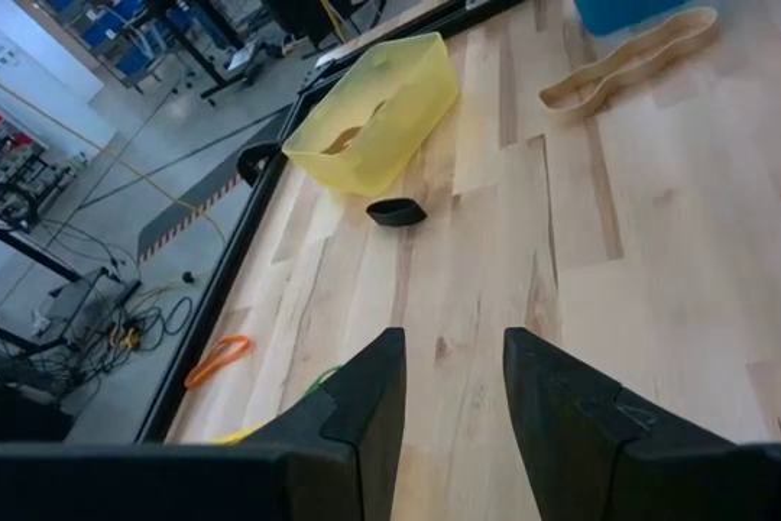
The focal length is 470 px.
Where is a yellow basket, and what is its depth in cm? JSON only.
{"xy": [356, 139], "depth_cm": 45.1}
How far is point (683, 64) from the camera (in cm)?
37.5
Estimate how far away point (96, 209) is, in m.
4.34
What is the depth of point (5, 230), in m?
2.91
